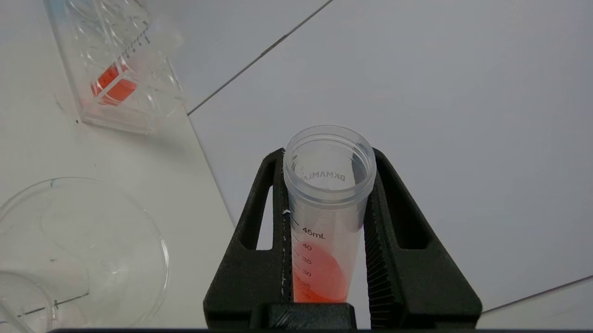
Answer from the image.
Query: What is the true 3D distance from the surface at [453, 22] to the surface at [354, 206]? A rough figure will do. Answer in a sentence.
Result: The surface at [453, 22] and the surface at [354, 206] sit about 32 cm from each other.
Query: Tell me how far into the scene the surface at [173, 288] sits, measured from the camera. A rough figure will do. Answer in a sentence.
Result: The surface at [173, 288] appears at a camera distance of 28 cm.
Query: how far away is the surface at [379, 236] from the surface at [173, 288]
A rough figure will do. Answer in a sentence.
Result: The segment joining the surface at [173, 288] and the surface at [379, 236] has a length of 26 cm.
Query: the camera and the surface at [439, 286] more than 4 cm apart?
Result: yep
